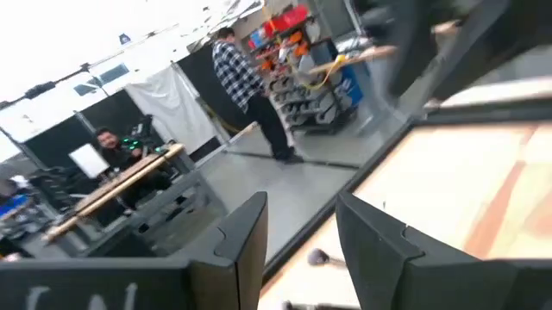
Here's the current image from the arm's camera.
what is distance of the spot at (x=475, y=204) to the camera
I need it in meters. About 0.430 m.
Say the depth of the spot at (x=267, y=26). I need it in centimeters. About 294.0 cm.
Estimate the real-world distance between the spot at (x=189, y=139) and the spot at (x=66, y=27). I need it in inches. About 87.5 in.
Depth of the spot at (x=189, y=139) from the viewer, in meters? About 4.761 m.
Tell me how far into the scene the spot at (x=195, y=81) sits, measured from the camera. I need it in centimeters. About 472.5 cm.
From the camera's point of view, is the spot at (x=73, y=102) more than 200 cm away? Yes.
